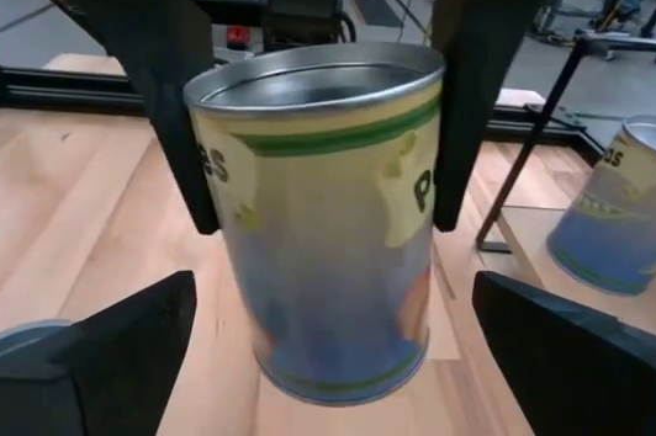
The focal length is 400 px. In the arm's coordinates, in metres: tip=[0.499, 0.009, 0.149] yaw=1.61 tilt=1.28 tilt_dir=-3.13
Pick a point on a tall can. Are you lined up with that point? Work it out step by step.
Tall can: at (324, 214)
Where the gripper would land if it went straight down: (341, 284)
Error right in the image ≈ -0.008 m
Error up in the image ≈ -0.005 m, ignoring height (the point only appears above the landing spot because of the viewpoint)
Image right, in the arm's axes = (cos(yaw), sin(yaw)) = (cos(1.61), sin(1.61)) = (-0.039, 0.999)
Image up, in the arm's axes = (-sin(yaw), cos(yaw)) = (-0.999, -0.039)
Move = error right × image right + error up × image up = -0.008 × (-0.039, 0.999) + (-0.005) × (-0.999, -0.039) = (0.005, -0.008) m
Target = tip + move = (0.499, 0.009) + (0.005, -0.008) = (0.504, 0.001) m
Distance to move = √(0.005² + (-0.008)²) = 0.009 m
Lined up (within 0.02 m)? 0.009 < 0.02, so yes
